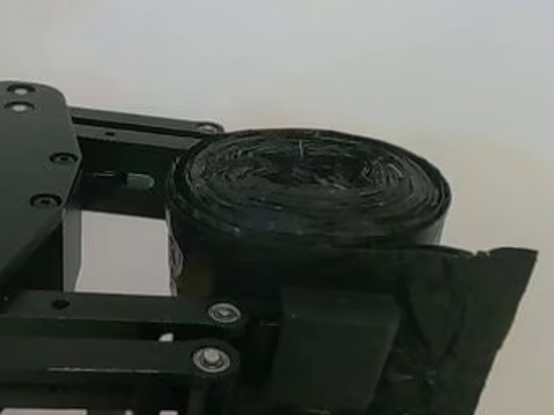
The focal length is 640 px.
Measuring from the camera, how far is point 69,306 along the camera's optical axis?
0.09m

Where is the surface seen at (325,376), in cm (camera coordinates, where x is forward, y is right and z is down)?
(9.6, 0.7, 2.6)

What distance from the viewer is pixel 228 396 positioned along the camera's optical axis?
0.09 metres

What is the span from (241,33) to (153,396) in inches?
7.76

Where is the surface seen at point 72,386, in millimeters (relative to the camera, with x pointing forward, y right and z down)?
(88, -29, 26)

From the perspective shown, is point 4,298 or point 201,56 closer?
point 4,298

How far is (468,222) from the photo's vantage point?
239mm

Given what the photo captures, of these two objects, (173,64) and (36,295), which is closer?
(36,295)

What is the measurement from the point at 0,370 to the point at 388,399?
5.9 centimetres

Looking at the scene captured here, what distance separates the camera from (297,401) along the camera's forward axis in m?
0.10

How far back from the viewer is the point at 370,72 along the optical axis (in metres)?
0.24

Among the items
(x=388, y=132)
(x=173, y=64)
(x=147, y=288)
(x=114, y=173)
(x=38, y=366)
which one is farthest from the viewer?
(x=147, y=288)

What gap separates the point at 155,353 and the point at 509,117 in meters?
0.17

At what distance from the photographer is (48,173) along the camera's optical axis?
111 mm

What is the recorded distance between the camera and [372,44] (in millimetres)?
241

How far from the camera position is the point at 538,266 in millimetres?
232

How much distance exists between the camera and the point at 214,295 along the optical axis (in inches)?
4.09

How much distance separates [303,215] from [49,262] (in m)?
0.04

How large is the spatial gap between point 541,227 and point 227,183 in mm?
155

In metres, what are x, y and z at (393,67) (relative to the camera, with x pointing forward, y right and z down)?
(0.239, 0.041, -0.050)

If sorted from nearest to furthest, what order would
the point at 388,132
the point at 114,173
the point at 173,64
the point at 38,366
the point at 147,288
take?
the point at 38,366, the point at 114,173, the point at 388,132, the point at 173,64, the point at 147,288

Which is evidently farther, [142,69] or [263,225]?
[142,69]
